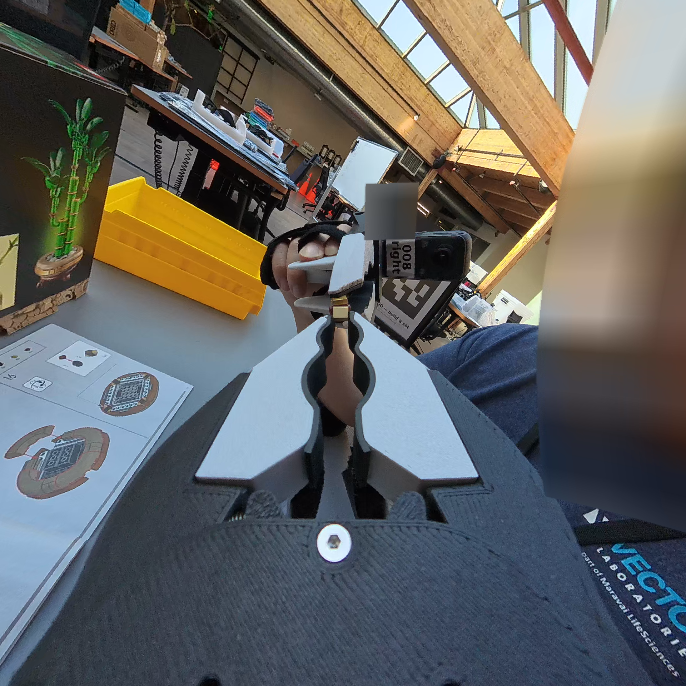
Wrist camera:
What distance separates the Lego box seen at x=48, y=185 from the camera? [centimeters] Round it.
27 cm
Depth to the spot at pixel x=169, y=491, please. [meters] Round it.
0.06 m
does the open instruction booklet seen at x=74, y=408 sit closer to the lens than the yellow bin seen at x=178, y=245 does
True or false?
True
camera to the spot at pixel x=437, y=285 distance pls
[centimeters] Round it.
88 cm
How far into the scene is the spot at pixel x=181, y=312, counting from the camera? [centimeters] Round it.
50 cm
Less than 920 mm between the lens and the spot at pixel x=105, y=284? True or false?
True
